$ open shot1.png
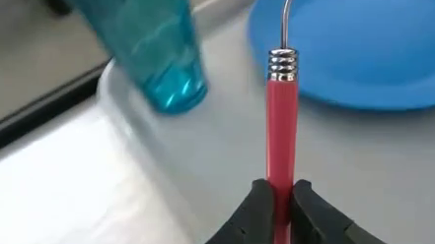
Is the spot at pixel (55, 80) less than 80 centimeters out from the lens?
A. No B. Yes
A
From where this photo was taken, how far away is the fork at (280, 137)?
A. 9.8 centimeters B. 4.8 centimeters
A
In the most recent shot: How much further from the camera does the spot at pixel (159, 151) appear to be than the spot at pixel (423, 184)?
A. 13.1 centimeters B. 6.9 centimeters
B
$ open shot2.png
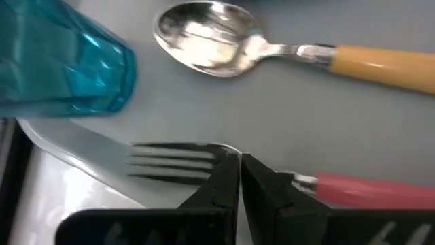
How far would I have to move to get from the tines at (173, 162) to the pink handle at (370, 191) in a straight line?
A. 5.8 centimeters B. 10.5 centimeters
B
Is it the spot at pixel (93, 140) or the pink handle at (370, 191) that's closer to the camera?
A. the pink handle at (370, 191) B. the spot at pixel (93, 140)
A
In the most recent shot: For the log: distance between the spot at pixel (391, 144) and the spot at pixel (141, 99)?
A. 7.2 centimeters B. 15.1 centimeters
B
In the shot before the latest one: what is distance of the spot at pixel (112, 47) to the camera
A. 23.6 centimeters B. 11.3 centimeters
A
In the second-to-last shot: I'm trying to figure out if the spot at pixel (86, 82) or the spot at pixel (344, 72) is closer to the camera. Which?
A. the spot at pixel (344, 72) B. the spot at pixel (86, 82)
A
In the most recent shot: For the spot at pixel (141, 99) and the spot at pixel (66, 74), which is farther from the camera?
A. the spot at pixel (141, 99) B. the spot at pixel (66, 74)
A
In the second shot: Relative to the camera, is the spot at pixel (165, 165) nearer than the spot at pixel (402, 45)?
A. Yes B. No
B
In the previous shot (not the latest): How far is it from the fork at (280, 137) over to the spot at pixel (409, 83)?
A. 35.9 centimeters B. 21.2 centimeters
B
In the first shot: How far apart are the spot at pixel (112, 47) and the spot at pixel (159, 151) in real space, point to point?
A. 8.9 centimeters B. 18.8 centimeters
A
